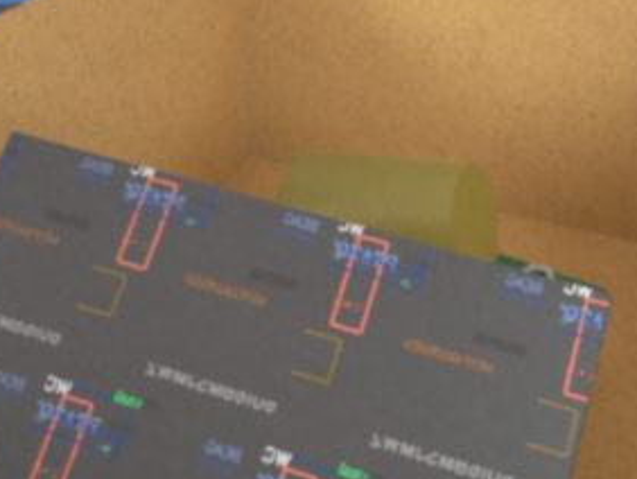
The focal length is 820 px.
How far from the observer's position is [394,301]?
0.842 feet

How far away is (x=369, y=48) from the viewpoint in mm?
619

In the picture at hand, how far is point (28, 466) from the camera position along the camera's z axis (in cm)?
26.6

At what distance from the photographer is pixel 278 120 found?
27.09 inches

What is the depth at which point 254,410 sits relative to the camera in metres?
0.257

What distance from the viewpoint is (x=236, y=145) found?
0.691 metres

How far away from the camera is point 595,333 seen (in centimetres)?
24.3

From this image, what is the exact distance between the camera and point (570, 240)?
630 millimetres

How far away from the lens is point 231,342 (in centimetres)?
26.3
